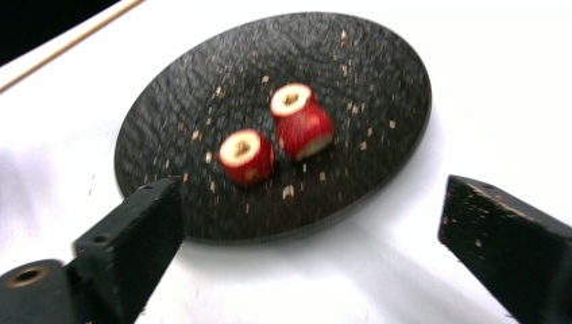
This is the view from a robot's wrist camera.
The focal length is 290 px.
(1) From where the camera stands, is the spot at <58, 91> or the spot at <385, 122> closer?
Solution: The spot at <385, 122>
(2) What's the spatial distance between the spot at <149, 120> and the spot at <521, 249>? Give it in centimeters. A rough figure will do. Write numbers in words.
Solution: Twenty-two centimetres
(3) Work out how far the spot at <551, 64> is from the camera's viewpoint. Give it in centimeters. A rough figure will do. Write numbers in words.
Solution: Eighteen centimetres
